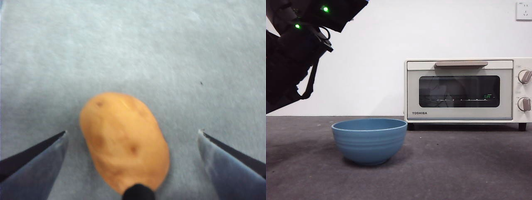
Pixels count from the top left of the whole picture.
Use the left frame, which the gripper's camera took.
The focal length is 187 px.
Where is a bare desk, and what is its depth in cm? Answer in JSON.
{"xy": [166, 50], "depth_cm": 24.1}
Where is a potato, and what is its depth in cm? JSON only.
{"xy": [124, 144], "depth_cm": 13.0}
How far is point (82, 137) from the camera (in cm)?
18.0
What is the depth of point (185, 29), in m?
0.26
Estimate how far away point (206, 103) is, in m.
0.21
